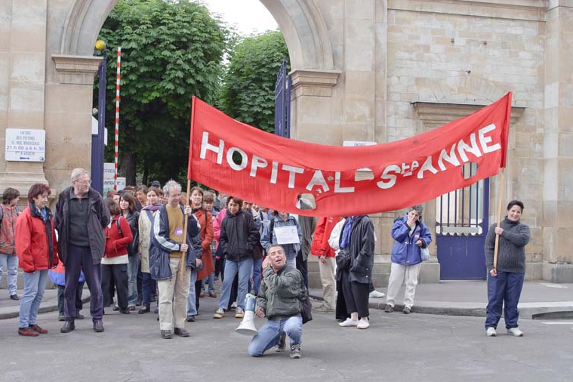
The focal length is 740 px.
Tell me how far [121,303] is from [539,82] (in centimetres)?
1049

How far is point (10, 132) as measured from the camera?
43.9ft

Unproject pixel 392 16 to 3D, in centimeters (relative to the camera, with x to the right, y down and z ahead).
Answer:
(222, -363, 1569)

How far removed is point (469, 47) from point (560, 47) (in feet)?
6.46

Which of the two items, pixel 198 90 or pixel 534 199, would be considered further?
pixel 198 90

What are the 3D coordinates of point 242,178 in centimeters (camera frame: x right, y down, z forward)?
(-55, -15, 925)

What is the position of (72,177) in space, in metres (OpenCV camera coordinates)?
(-2.72, -0.18, 9.37)

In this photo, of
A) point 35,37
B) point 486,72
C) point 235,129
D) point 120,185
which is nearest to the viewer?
point 235,129

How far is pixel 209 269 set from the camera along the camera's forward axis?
453 inches

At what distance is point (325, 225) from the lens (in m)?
11.9

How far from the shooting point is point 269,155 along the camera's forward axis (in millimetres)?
9391

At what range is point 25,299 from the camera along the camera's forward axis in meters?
8.99

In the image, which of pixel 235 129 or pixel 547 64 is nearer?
pixel 235 129

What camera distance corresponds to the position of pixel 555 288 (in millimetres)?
14898

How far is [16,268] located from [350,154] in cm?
639

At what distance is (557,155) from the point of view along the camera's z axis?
1605 centimetres

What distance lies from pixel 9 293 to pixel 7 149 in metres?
2.72

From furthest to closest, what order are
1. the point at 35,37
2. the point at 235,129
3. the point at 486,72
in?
the point at 486,72 → the point at 35,37 → the point at 235,129

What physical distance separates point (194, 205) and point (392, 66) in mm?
6474

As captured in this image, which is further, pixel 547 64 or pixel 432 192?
pixel 547 64

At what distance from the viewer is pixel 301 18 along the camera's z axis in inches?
594

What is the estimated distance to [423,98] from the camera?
51.7ft

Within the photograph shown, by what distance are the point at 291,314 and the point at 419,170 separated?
2.95 metres
